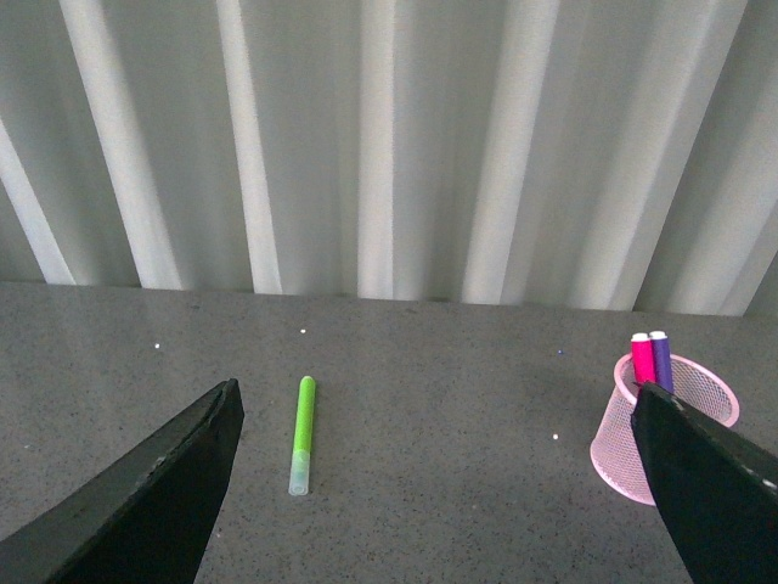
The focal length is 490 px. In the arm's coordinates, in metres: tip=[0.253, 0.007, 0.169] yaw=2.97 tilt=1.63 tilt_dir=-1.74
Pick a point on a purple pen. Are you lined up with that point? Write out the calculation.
Purple pen: pixel (660, 346)
Where the gripper would land, going straight down: below the picture
Error right in the picture: about 0.205 m
Error up in the picture: about 0.235 m
Picture right, in the arm's axes = (cos(yaw), sin(yaw)) = (cos(2.97), sin(2.97)) = (-0.985, 0.171)
Picture up, in the arm's axes = (-sin(yaw), cos(yaw)) = (-0.171, -0.985)
Move = error right * picture right + error up * picture up = 0.205 * (-0.985, 0.171) + 0.235 * (-0.171, -0.985) = (-0.242, -0.196) m
New position = tip + move = (0.253, 0.007) + (-0.242, -0.196) = (0.011, -0.189) m
Distance to move = sqrt((-0.242)^2 + (-0.196)^2) = 0.311 m
Lined up (within 0.02 m)? 0.311 >= 0.02, so no
